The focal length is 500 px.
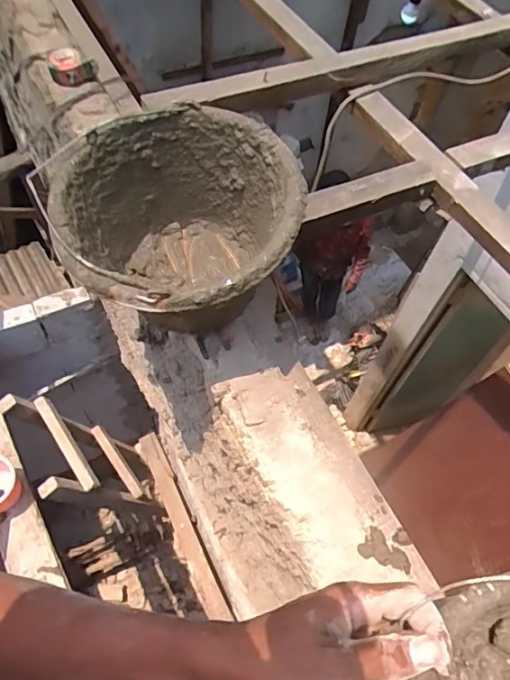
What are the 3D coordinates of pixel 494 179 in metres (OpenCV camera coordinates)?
(0.875, -0.588, 1.838)

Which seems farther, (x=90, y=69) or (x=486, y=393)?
(x=486, y=393)

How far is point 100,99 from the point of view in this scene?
85.2 centimetres

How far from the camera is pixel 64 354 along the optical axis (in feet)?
6.43

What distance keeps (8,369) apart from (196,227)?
150.1 centimetres

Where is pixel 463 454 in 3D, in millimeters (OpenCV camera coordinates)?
(974, 537, 2348)

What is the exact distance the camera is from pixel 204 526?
1.11 m

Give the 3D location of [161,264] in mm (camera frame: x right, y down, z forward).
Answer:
(-120, -97, 646)

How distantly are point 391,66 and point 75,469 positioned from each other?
1.34 metres

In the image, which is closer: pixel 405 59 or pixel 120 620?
pixel 120 620

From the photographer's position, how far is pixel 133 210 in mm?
612

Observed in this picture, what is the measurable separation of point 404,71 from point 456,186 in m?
0.33

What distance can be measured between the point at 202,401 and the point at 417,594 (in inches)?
16.61

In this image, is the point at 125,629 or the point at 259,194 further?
the point at 259,194

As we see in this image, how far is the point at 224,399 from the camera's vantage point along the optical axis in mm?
587

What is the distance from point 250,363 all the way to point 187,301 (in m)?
0.17

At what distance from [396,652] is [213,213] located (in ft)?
1.73

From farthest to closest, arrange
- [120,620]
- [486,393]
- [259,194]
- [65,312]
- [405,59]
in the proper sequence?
[486,393] → [65,312] → [405,59] → [259,194] → [120,620]

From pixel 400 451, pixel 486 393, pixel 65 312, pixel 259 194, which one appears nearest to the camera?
pixel 259 194

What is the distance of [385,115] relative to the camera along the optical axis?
40.92 inches

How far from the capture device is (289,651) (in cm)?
29.9

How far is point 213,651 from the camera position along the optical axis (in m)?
0.32

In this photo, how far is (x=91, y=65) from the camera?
837 mm
